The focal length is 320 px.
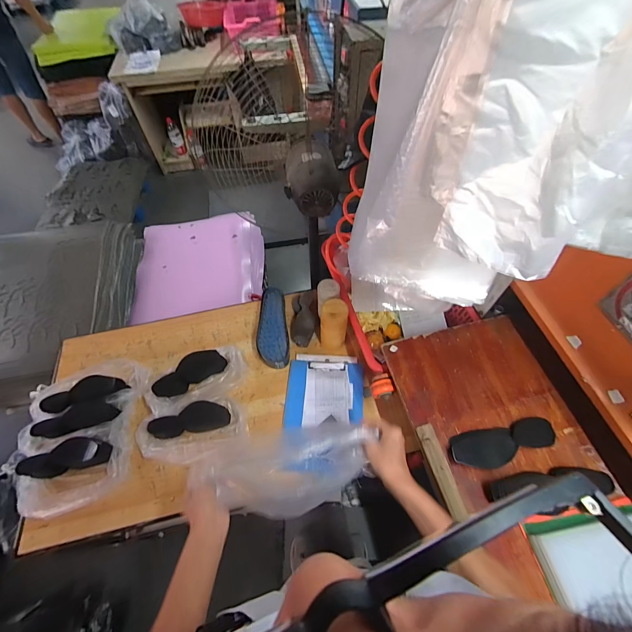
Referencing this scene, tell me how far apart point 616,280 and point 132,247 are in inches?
82.51

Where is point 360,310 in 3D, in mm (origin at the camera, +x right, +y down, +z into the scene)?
(143, -19, 1025)

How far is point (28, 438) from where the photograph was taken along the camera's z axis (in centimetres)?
86.2

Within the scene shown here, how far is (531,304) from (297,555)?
126.5 centimetres

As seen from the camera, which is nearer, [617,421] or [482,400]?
[617,421]

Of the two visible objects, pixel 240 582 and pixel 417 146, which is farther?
pixel 240 582

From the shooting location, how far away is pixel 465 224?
295 millimetres

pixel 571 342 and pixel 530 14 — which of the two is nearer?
pixel 530 14

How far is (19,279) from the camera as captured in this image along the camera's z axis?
1544 millimetres

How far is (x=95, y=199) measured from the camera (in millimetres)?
2296

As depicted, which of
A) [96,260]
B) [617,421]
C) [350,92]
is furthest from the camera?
[96,260]

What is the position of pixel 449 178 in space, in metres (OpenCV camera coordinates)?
(0.127, -0.131, 0.302)

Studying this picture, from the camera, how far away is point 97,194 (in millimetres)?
2324

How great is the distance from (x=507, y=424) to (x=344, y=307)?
463mm

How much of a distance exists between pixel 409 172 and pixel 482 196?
13.1 cm

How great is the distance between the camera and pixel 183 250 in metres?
1.805

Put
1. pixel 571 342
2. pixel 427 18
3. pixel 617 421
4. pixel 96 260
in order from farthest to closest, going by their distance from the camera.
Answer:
pixel 96 260 → pixel 571 342 → pixel 617 421 → pixel 427 18

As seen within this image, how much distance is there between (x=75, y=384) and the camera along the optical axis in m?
0.929

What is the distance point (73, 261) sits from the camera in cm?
157.6

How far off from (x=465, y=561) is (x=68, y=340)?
4.062ft

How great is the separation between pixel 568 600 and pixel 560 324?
47.6 centimetres

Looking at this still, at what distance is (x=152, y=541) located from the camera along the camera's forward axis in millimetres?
1319

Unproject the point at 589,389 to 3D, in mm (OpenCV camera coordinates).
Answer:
(527, 141, 613)
